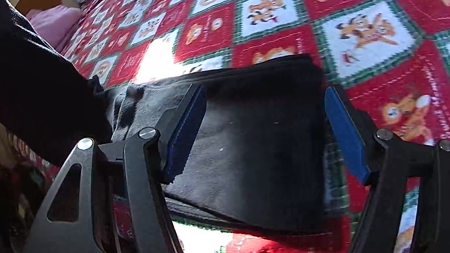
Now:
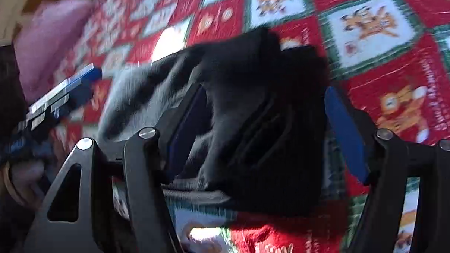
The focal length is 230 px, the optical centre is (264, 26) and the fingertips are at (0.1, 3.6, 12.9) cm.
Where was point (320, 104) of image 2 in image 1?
[319, 113]
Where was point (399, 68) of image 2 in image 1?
[400, 76]
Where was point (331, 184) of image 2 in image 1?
[332, 200]
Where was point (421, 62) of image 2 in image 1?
[422, 69]
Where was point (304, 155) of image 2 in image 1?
[302, 171]
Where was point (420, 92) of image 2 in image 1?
[423, 101]
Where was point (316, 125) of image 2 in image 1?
[315, 137]
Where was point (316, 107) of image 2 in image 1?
[315, 118]
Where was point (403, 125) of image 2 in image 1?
[407, 135]
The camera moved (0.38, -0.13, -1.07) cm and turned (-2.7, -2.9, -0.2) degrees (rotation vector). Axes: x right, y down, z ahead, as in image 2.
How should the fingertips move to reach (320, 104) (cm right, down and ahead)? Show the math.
In image 1: (319, 113)
Lens distortion: small
Without the rotation = (319, 113) rotated by (2.7, 2.9, 0.2) degrees = (330, 102)
Disparity in x = 330 - 320 = 10 px
Pixels from centre = 330 - 264 = 66 px
Depth = (focal length * move right - pixels from centre * move ahead) / disparity = (230 * 0.38 - 66 * (-1.07)) / 10 = (87.4 - (-70.62)) / 10 = 158.02 / 10 = 15.8 cm
Right of the camera: about 4.1 cm
Down from the camera: about 5.7 cm
Offset = (right, down, depth) - fingertips = (4.1, 5.7, 15.8) - (0.1, 3.6, 12.9) = (4.0, 2.1, 2.9) cm
Between the fingers? no
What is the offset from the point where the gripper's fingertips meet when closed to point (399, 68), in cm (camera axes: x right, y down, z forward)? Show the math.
In image 1: (400, 76)
Lens distortion: noticeable, but triangulation still works here
Without the rotation = (400, 76) rotated by (2.7, 2.9, 0.2) degrees = (415, 67)
Disparity in x = 415 - 399 = 16 px
Pixels from centre = 415 - 264 = 151 px
Depth = (focal length * move right - pixels from centre * move ahead) / disparity = (230 * 0.38 - 151 * (-1.07)) / 16 = (87.4 - (-161.57)) / 16 = 248.97 / 16 = 15.6 cm
Right of the camera: about 10.7 cm
Down from the camera: about 3.3 cm
Offset = (right, down, depth) - fingertips = (10.7, 3.3, 15.6) - (0.1, 3.6, 12.9) = (10.6, -0.3, 2.7) cm
Between the fingers? no
